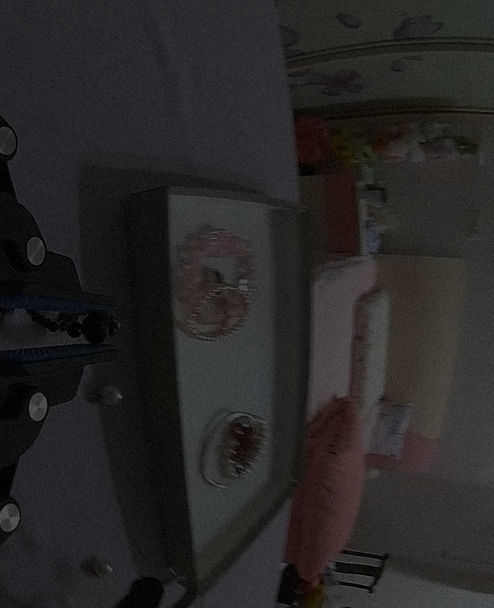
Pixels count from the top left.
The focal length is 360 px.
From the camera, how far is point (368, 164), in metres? Close to 1.94 m.
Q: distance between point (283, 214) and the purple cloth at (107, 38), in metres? Best guess: 0.23 m.
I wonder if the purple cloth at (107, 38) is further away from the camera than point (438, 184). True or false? false
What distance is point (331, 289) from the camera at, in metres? The depth is 1.45 m.
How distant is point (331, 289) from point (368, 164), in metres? Looks like 0.99 m.
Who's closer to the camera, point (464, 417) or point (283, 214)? Point (283, 214), I think.
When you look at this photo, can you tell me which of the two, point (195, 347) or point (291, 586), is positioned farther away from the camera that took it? The more distant is point (291, 586).
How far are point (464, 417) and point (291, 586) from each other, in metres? It's about 1.57 m.
